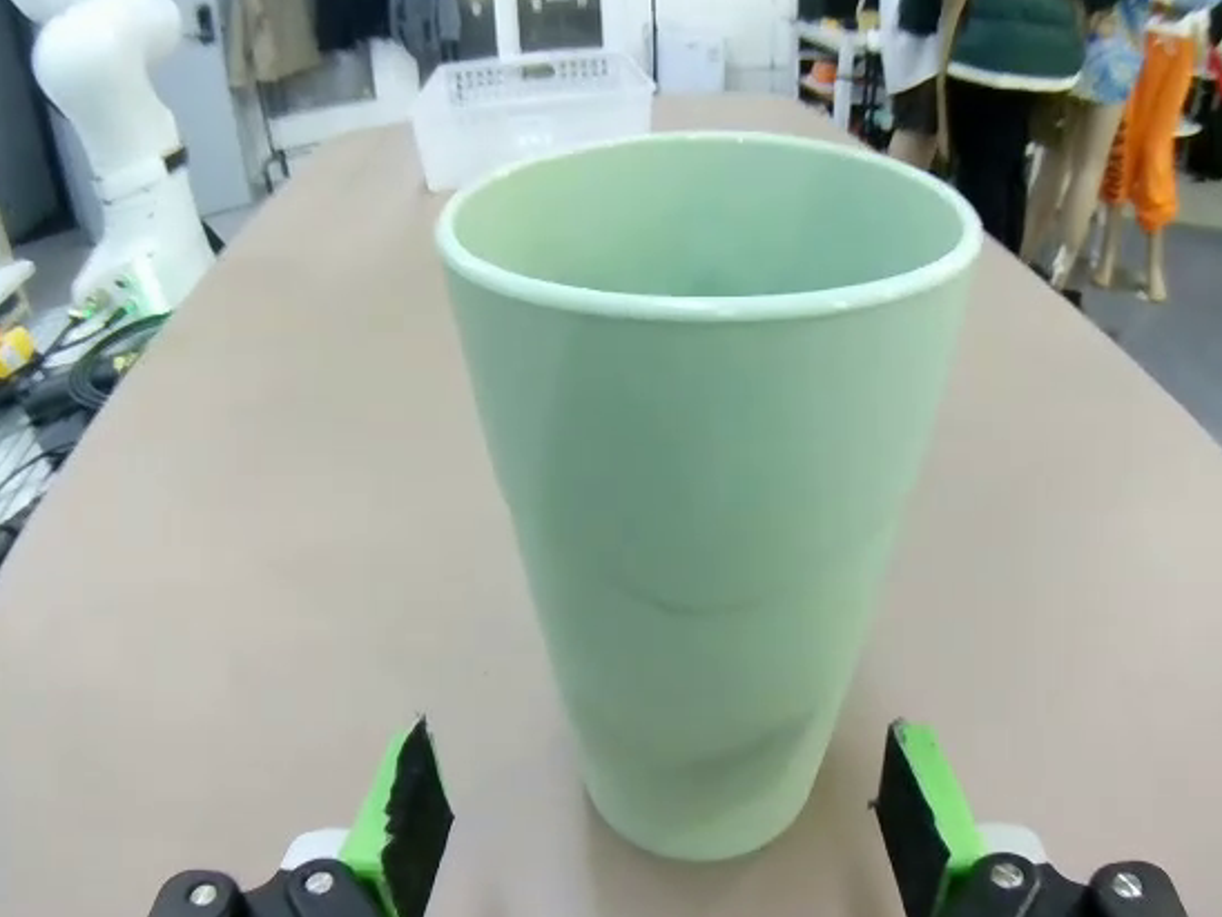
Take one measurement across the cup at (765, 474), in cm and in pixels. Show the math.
Physical size ~ 7.2 cm
Edge pixels: (518, 536), (929, 434)
Apparent size = sqrt((929 - 518)**2 + (536 - 434)**2) = 423 px
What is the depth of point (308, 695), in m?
0.246
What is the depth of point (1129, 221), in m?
2.694
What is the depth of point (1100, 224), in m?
2.425
